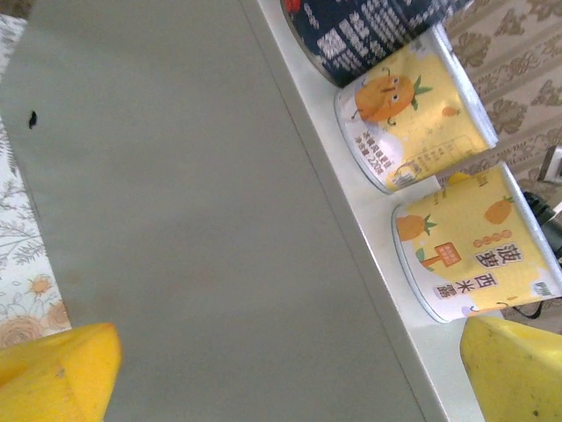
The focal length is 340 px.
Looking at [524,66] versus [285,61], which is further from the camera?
[524,66]

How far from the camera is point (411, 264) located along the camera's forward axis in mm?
187

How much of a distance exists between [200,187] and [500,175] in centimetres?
17.1

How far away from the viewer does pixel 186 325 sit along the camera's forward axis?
247 millimetres

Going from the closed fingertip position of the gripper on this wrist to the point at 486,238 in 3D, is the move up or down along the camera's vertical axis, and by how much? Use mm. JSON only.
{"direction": "up", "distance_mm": 21}

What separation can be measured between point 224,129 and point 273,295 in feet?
0.33

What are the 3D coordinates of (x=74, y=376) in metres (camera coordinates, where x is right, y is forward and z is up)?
(-0.047, 0.076, -0.037)

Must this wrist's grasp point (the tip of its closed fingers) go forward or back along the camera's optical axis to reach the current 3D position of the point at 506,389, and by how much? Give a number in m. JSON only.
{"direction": "back", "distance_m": 0.018}

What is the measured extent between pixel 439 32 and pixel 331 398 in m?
0.20

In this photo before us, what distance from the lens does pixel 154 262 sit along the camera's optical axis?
258 millimetres

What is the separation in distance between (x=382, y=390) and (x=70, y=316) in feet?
1.10

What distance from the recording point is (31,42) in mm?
323

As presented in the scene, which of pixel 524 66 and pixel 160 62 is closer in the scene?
pixel 160 62

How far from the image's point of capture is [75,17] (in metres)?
0.27

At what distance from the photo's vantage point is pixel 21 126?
0.36 m

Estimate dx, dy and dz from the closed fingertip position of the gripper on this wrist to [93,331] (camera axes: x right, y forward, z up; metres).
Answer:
(-0.050, -0.009, 0.004)

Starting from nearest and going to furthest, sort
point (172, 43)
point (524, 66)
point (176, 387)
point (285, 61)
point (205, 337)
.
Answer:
point (285, 61) < point (172, 43) < point (205, 337) < point (176, 387) < point (524, 66)

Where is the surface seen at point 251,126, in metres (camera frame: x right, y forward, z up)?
(-0.018, 0.189, 0.047)

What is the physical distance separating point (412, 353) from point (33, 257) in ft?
1.26

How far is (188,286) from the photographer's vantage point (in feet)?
0.79

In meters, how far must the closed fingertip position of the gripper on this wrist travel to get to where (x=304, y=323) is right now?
0.10

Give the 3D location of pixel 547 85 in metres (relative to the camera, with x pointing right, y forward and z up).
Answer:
(0.457, 0.587, 0.218)

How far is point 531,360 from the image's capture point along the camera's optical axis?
0.07m

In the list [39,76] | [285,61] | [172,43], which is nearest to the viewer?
[285,61]

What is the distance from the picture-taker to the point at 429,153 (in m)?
0.18

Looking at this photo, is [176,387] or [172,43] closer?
[172,43]

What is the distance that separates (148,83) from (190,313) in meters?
0.16
